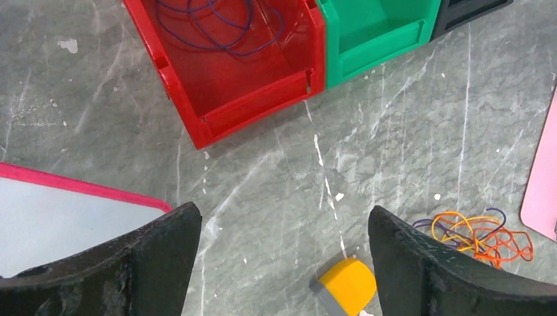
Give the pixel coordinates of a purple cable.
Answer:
[215, 11]

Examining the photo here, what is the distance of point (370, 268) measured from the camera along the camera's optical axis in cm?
33.2

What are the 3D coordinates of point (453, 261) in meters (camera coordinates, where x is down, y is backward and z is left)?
(0.026, -0.083, -0.044)

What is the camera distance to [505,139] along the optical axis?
0.38 metres

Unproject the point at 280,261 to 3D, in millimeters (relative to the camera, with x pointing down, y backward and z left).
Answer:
(94, -312, -2)

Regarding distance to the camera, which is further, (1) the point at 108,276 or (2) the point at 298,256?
(2) the point at 298,256

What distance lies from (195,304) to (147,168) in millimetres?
121

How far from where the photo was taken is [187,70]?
0.30m

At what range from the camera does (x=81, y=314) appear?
69 mm

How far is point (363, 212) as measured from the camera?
334 mm

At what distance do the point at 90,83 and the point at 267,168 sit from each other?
6.28 inches

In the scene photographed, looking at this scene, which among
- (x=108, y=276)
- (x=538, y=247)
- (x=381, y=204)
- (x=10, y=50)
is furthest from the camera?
(x=538, y=247)

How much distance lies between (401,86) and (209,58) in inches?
7.59

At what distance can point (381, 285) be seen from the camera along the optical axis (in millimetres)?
121

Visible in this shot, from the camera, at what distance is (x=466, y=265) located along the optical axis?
0.08m

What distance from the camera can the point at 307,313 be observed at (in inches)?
12.38

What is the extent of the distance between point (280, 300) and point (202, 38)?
24.2 centimetres

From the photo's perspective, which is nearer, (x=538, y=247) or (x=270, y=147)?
(x=270, y=147)
